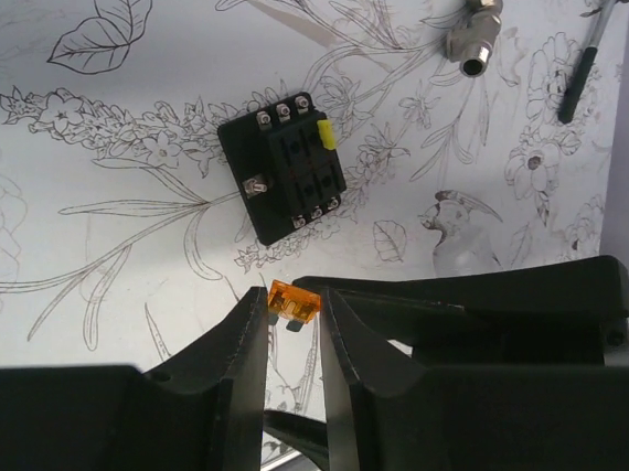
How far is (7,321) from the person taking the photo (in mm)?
222

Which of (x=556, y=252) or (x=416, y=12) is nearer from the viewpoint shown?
(x=416, y=12)

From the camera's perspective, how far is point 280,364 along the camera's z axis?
0.328 metres

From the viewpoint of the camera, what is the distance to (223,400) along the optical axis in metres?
0.069

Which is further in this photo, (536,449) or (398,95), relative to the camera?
(398,95)

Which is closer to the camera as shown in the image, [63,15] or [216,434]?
[216,434]

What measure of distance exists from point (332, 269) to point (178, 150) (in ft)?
0.485

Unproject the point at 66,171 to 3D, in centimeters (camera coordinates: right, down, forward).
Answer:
(-13.2, -3.4, 22.5)

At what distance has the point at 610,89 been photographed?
1.710 feet

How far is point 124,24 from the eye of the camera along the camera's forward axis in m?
0.228

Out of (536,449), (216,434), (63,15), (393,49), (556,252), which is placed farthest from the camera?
(556,252)

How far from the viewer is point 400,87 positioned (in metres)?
0.342

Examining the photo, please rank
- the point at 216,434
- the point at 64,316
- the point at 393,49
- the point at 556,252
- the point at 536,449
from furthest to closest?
the point at 556,252 → the point at 393,49 → the point at 64,316 → the point at 216,434 → the point at 536,449

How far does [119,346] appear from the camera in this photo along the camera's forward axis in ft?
0.845

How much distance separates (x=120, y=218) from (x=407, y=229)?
0.762 feet

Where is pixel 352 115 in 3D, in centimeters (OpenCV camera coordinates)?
(2.8, -8.9, 32.2)

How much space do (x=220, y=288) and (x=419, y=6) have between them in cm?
26.2

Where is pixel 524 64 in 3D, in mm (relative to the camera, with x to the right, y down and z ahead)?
(202, -165, 423)

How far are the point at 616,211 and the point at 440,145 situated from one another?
36.4cm

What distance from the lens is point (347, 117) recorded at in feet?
1.048

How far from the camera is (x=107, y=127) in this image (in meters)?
0.232

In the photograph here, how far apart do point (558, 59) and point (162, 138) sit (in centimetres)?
41.4

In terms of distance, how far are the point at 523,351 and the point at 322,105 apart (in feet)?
0.671
